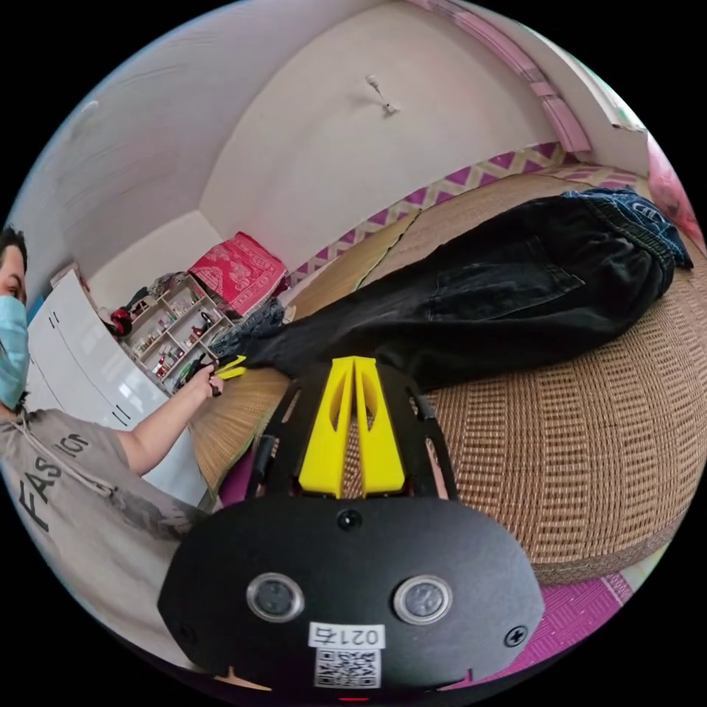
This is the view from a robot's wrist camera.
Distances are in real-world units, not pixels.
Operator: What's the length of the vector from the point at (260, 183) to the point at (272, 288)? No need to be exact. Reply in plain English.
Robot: The point at (260, 183) and the point at (272, 288) are 1.3 m apart.
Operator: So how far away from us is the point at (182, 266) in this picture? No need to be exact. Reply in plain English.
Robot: The range from the camera to the point at (182, 266) is 2.1 m.
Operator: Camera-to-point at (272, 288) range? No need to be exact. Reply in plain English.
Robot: The distance between the lens and the point at (272, 288) is 2.5 m.
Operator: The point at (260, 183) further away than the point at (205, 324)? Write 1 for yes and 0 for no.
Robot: 0
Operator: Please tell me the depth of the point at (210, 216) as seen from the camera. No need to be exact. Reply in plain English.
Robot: By my estimate, the point at (210, 216) is 2.3 m from the camera.
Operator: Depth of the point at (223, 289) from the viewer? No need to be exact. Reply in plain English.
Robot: Looking through the camera, the point at (223, 289) is about 2.1 m away.
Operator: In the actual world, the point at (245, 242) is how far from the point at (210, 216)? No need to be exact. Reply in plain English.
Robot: The point at (245, 242) and the point at (210, 216) sit about 1.0 m from each other.
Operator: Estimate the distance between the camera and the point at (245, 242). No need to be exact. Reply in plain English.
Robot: By my estimate, the point at (245, 242) is 2.3 m from the camera.
